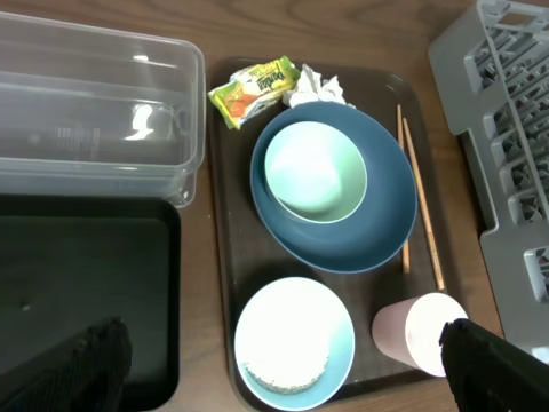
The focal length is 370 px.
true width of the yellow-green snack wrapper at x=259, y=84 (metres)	0.053
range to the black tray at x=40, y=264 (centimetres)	34.5
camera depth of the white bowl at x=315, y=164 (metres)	0.453
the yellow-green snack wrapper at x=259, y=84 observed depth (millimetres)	454
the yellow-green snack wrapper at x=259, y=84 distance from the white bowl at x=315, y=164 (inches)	4.7
